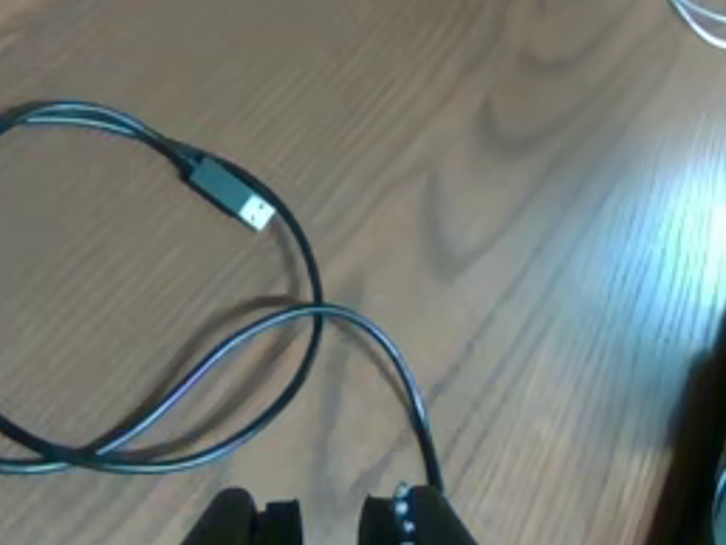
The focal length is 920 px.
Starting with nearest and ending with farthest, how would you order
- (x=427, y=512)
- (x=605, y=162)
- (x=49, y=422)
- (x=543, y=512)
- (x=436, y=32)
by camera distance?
(x=427, y=512)
(x=49, y=422)
(x=543, y=512)
(x=436, y=32)
(x=605, y=162)

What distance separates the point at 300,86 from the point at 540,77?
0.177m

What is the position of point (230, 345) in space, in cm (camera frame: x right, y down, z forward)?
(-5.5, 2.9, 37.6)

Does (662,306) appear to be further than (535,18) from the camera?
No

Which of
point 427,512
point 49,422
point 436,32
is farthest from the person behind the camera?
point 436,32

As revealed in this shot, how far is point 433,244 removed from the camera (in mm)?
462

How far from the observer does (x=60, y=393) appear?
1.107ft

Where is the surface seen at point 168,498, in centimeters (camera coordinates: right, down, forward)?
(-7.3, 8.3, 34.4)

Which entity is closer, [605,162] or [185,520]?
[185,520]

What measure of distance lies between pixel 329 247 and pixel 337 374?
0.200 ft

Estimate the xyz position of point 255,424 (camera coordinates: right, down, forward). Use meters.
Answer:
(-0.043, 0.060, 0.370)

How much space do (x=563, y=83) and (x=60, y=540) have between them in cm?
40.1

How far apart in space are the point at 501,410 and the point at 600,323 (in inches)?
3.72

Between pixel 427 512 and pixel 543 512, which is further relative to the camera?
pixel 543 512

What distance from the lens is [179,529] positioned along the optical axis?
13.45 inches

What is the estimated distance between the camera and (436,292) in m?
0.451

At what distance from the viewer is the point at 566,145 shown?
0.549 metres

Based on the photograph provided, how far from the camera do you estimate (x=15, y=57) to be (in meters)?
0.380

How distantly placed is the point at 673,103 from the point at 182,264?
1.292 ft

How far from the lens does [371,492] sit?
0.390 metres

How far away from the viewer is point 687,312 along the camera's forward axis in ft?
1.793

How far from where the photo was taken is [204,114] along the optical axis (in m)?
0.420

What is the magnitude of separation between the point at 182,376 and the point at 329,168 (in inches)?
5.29
